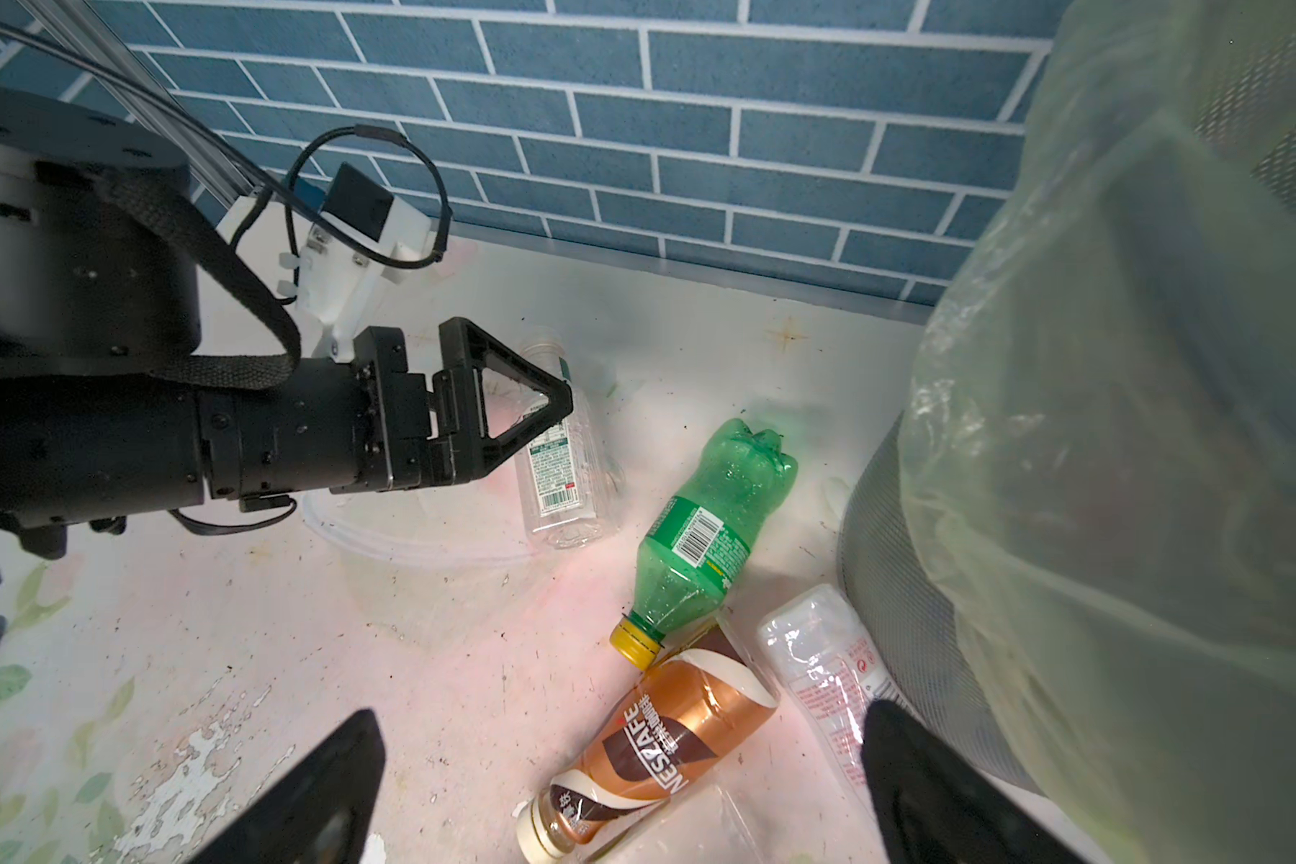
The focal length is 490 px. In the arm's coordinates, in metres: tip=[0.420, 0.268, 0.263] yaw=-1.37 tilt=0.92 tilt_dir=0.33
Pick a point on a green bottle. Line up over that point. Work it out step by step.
Green bottle: pixel (693, 550)
Going straight down, the gripper lands at: (670, 711)
Gap right in the picture ≈ 0.019 m
Gap up in the picture ≈ 0.081 m
Picture right, in the arm's axes = (cos(yaw), sin(yaw)) = (cos(-1.37), sin(-1.37)) = (0.199, -0.980)
Picture up, in the arm's axes = (-sin(yaw), cos(yaw)) = (0.980, 0.199)
Move = gap right × picture right + gap up × picture up = 0.019 × (0.199, -0.980) + 0.081 × (0.980, 0.199) = (0.083, -0.003) m
Goal = tip + move = (0.420, 0.268) + (0.083, -0.003) = (0.503, 0.265) m
Length of the move = √(0.083² + (-0.003)²) = 0.083 m
Lined up to begin with (within 0.02 m)? 0.083 ≥ 0.02, so no
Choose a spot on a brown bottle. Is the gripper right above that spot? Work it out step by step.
Brown bottle: pixel (698, 703)
Going straight down, the gripper lands at: (670, 711)
Gap right in the picture ≈ 0.015 m
Gap up in the picture ≈ 0.004 m
Picture right, in the arm's axes = (cos(yaw), sin(yaw)) = (cos(-1.37), sin(-1.37)) = (0.199, -0.980)
Picture up, in the arm's axes = (-sin(yaw), cos(yaw)) = (0.980, 0.199)
Move = gap right × picture right + gap up × picture up = 0.015 × (0.199, -0.980) + 0.004 × (0.980, 0.199) = (0.007, -0.014) m
Goal = tip + move = (0.420, 0.268) + (0.007, -0.014) = (0.427, 0.254) m
Length of the move = √(0.007² + (-0.014)²) = 0.016 m
Lined up (within 0.02 m)? 0.016 < 0.02, so yes
